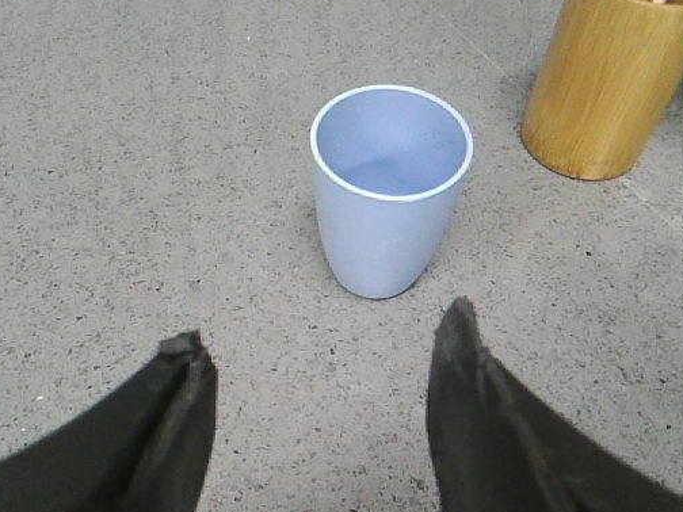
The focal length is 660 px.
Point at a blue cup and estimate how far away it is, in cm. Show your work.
Position in the image: (392, 146)
Opposite edges: (387, 85), (403, 291)
Span in pixels = √((403 - 387)² + (291 - 85)²) = 207 px
True span ≈ 11.4 cm
Depth = focal length · true span / span in pixels = 660 · 11.4 / 207 = 36.3 cm
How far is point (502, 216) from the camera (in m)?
0.427
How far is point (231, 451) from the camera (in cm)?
33.0
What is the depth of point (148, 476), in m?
0.083
